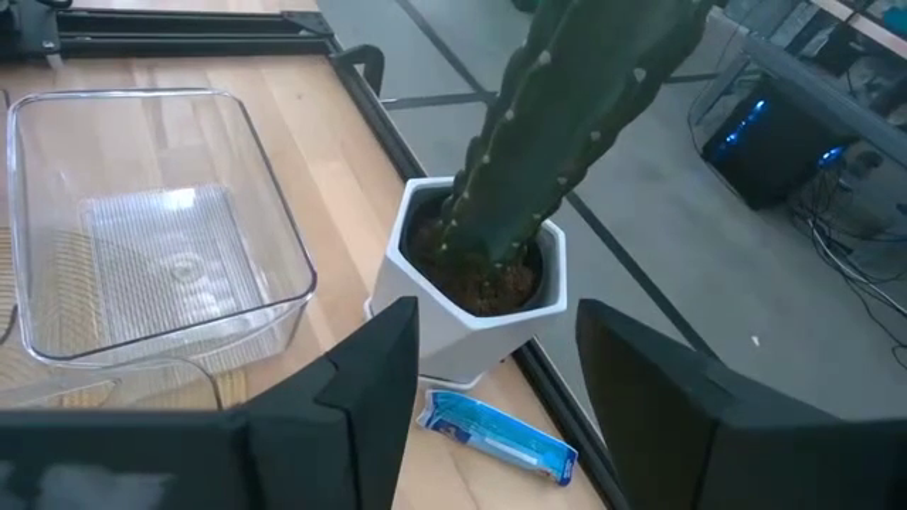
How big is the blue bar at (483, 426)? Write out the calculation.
Actual span ~ 13.1 cm
Edges: (425, 402), (572, 465)
Span in the image = sqrt((572 - 425)**2 + (465 - 402)**2) = 160 px
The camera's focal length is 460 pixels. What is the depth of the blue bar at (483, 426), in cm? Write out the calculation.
Distance = focal length * actual span / span in the image = 460 * 13.1 / 160 = 37.7 cm
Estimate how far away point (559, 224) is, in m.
1.924
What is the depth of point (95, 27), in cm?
54.3
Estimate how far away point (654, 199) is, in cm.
224.2
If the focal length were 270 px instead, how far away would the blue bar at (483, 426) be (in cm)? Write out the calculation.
Distance = focal length * actual span / span in the image = 270 * 13.1 / 160 = 22.1 cm
